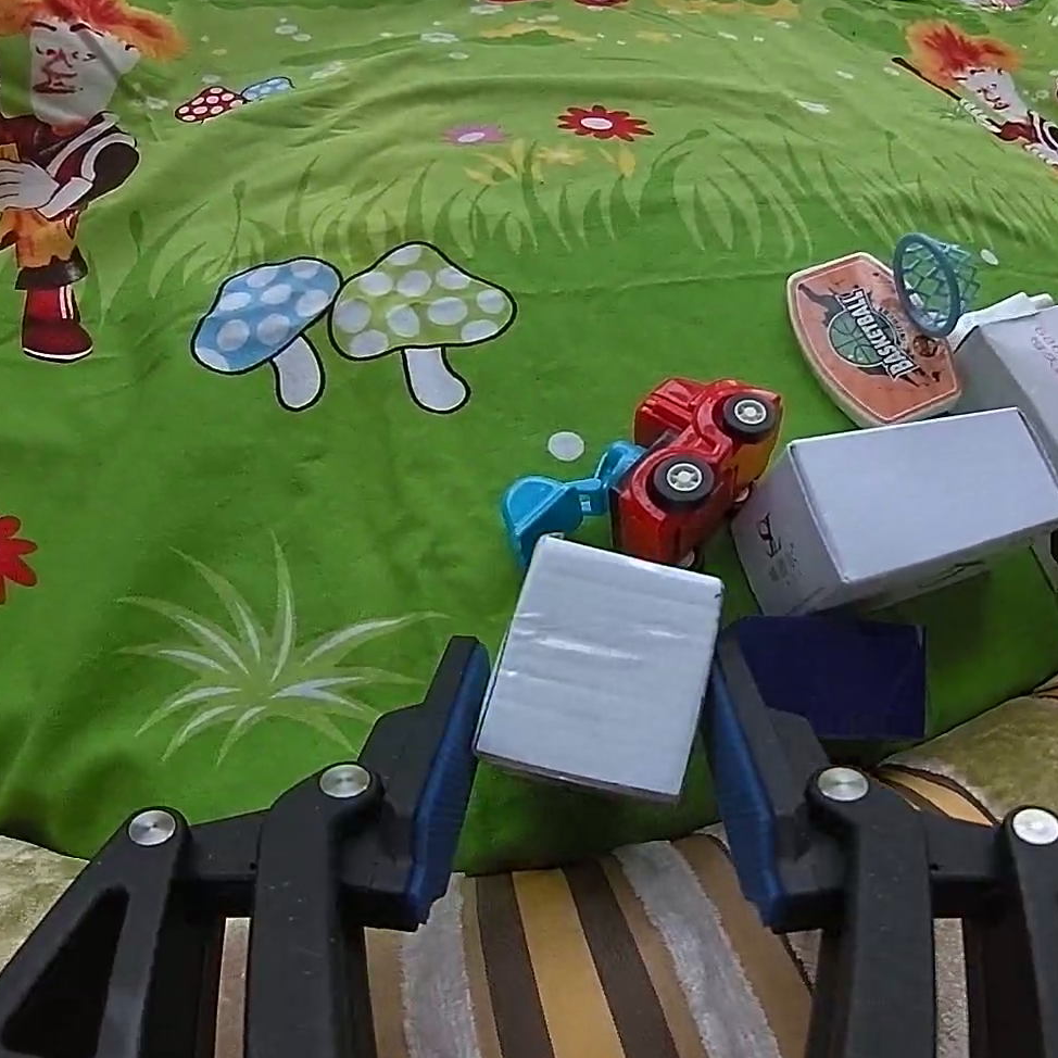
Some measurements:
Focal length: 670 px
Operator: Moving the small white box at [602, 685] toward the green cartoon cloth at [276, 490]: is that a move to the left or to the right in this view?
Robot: left
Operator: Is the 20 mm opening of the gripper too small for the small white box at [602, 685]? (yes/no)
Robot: Yes
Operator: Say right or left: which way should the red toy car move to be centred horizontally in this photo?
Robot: left
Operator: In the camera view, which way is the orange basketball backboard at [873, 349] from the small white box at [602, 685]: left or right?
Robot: right
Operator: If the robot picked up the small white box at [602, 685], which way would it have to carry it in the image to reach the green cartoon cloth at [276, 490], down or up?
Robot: up
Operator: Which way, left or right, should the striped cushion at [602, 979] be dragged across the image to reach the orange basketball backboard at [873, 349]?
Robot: right
